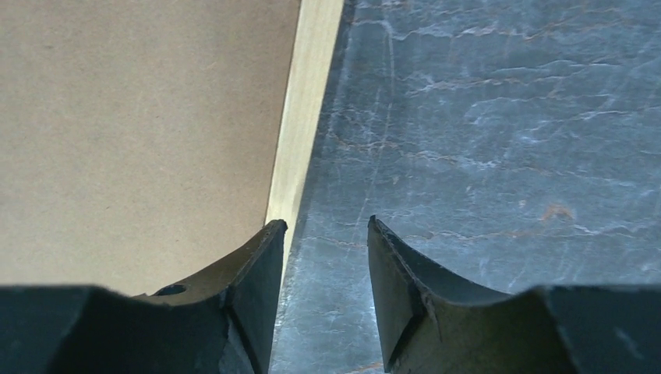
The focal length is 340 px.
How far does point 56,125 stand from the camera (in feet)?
0.504

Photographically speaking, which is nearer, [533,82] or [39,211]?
[533,82]

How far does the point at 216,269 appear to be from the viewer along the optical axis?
0.089 meters

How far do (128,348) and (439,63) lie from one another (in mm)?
151

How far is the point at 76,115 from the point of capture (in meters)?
0.152

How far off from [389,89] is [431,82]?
0.019m

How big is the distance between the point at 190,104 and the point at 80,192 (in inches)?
3.09

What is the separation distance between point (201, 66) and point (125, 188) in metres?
0.076

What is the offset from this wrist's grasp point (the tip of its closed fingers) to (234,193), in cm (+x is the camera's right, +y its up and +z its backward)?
(-4.7, 1.4, -2.3)

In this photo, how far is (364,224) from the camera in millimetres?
191

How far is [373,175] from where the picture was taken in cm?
17.6

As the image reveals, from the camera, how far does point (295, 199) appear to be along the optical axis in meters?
0.177

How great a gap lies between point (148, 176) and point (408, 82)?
0.133 meters

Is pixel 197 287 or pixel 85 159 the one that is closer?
pixel 197 287

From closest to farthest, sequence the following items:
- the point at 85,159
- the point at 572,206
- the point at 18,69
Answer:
the point at 18,69 → the point at 85,159 → the point at 572,206

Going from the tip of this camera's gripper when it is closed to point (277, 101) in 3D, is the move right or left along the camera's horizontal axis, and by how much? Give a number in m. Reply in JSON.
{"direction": "left", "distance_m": 0.021}

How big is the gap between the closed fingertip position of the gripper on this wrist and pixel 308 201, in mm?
36

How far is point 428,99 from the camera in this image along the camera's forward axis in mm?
156

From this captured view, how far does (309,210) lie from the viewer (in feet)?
0.610

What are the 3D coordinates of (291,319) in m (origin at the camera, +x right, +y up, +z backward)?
(-0.026, -0.089, -0.229)

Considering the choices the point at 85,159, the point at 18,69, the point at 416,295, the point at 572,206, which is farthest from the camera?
the point at 572,206

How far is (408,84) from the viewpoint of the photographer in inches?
6.02

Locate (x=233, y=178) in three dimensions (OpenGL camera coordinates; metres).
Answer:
(-0.048, 0.005, -0.168)

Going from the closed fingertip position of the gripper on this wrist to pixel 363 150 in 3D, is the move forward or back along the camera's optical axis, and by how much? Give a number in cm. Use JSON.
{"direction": "forward", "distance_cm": 1.9}

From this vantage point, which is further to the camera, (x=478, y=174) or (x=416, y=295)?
(x=478, y=174)

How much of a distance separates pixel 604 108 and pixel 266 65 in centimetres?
15.8

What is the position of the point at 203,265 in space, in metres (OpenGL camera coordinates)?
(-0.073, -0.045, -0.196)
